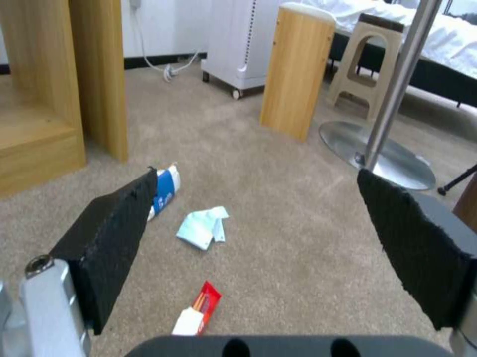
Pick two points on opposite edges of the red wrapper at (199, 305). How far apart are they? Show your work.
Real size ≈ 3.9 cm
Edge pixels: (193, 302), (212, 312)
Apparent size = √((212 − 193)² + (312 − 302)²) = 21 px
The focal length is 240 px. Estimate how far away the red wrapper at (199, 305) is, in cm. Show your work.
Distance from the camera = focal length × real size / apparent size = 240 × 3.9 / 21 = 44.6 cm
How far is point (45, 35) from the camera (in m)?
0.572
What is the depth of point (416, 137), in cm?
147.9
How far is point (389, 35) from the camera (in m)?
1.427
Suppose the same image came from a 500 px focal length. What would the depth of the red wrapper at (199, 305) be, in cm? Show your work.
Distance from the camera = focal length × real size / apparent size = 500 × 3.9 / 21 = 92.9 cm
